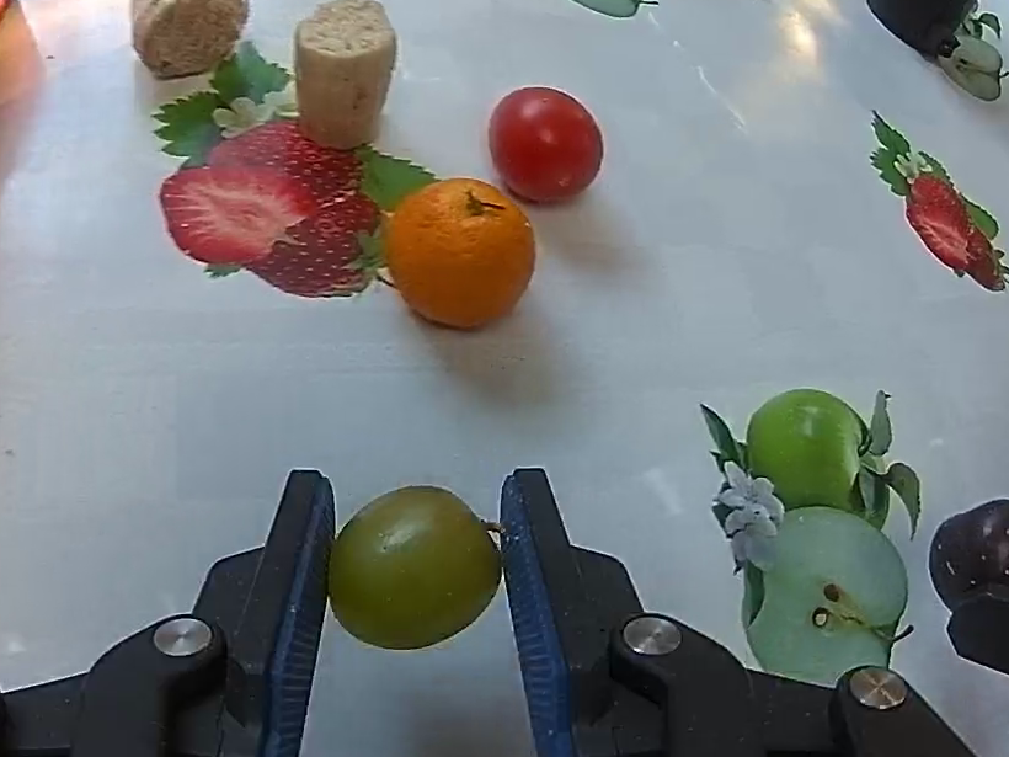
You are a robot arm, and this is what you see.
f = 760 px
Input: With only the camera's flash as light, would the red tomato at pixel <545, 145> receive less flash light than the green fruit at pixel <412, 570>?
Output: Yes.
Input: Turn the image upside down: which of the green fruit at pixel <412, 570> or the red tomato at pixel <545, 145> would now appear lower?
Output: The red tomato.
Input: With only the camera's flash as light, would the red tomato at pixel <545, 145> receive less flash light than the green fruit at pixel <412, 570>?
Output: Yes.
